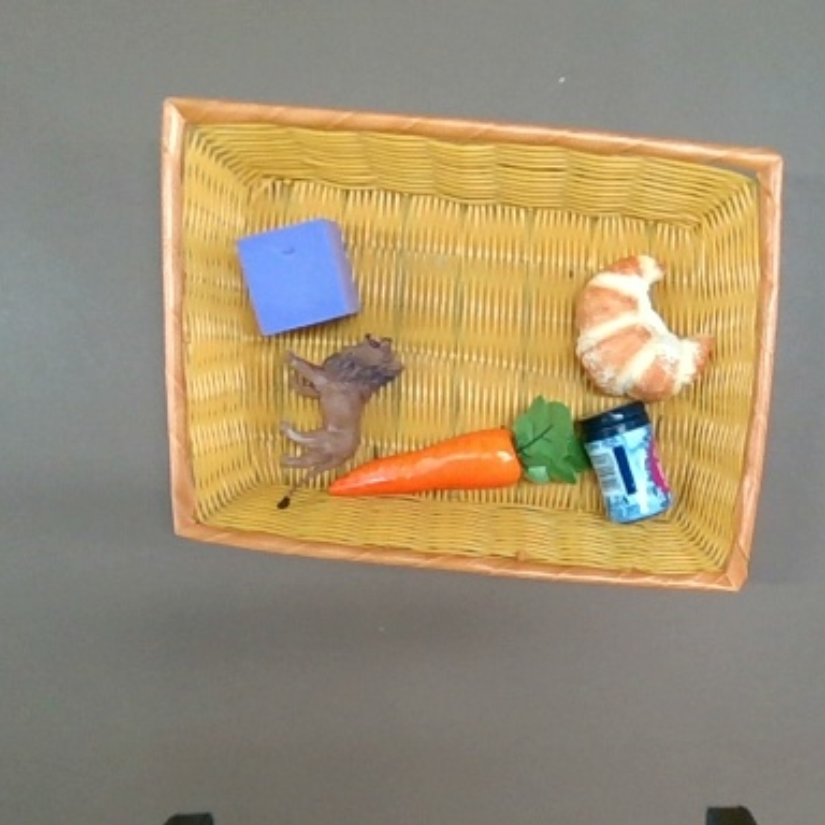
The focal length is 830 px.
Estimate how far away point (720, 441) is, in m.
0.586
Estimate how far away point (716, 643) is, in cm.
63.9
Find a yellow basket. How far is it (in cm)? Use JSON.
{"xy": [750, 342], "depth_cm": 55.5}
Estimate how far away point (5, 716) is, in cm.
66.1
